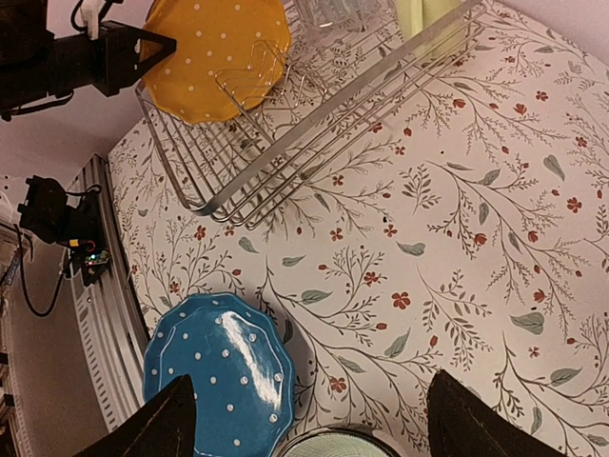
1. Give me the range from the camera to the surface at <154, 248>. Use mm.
Around 421 mm
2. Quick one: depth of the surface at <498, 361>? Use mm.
Around 226 mm
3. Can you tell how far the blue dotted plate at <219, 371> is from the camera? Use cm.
Around 30.6 cm
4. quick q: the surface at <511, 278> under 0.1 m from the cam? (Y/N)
N
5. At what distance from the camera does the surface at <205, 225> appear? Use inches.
Around 15.7 in
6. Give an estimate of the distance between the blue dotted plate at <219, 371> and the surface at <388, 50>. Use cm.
Around 45.4 cm
